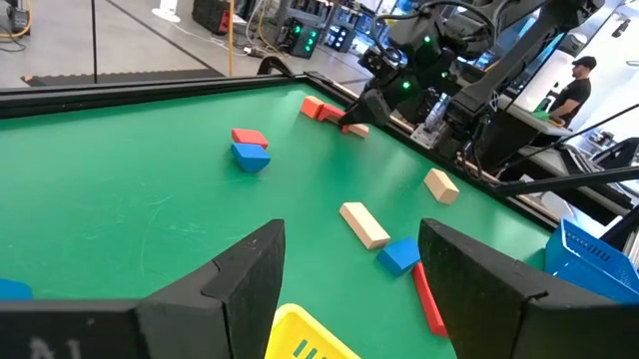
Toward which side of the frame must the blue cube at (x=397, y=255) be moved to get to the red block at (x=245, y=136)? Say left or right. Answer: Left
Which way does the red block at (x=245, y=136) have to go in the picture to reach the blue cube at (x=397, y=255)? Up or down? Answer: Down
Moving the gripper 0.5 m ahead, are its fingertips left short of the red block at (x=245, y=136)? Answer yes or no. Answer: No
